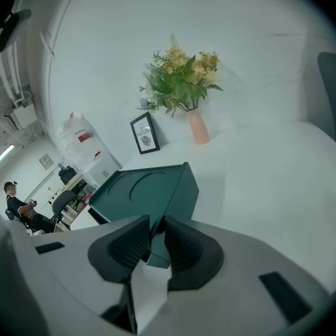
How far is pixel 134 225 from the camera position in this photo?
7.6 centimetres

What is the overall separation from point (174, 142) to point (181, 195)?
398 millimetres

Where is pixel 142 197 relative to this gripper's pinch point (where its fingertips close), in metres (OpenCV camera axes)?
(-0.021, -0.005, 0.046)

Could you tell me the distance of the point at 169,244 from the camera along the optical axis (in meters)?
0.090

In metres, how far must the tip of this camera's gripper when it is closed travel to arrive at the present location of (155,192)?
0.046

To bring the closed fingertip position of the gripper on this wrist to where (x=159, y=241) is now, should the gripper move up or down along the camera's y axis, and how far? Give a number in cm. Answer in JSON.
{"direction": "down", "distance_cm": 3.4}

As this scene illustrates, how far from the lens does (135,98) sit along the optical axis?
0.428m

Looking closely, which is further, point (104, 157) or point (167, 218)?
point (104, 157)

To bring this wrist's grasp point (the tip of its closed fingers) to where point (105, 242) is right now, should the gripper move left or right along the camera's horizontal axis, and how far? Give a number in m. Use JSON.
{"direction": "left", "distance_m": 0.020}

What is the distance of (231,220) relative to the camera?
13.7cm

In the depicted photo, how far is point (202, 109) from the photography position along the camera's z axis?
35.9cm

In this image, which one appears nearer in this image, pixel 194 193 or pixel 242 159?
pixel 194 193

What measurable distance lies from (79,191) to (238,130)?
381.2 centimetres

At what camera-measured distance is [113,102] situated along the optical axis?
1.573 feet

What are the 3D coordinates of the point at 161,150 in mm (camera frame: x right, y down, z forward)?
(-30, -87, 490)

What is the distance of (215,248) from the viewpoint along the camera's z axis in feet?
0.163

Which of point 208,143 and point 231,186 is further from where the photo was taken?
point 208,143

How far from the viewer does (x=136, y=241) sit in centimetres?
7.5

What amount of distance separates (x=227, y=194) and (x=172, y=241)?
0.462 ft

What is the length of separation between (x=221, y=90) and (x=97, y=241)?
1.540 feet

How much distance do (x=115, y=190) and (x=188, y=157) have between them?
0.243 metres

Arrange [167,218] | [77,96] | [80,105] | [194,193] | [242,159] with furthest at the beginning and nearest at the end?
[80,105] > [77,96] > [242,159] > [194,193] > [167,218]

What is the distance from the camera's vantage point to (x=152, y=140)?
1.661ft

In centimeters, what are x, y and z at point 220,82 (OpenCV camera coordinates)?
(19.2, -29.8, 26.8)

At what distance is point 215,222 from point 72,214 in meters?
3.183

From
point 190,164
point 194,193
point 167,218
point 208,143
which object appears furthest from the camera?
point 208,143

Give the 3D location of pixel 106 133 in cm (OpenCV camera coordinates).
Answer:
(-50.2, -28.8, 70.4)
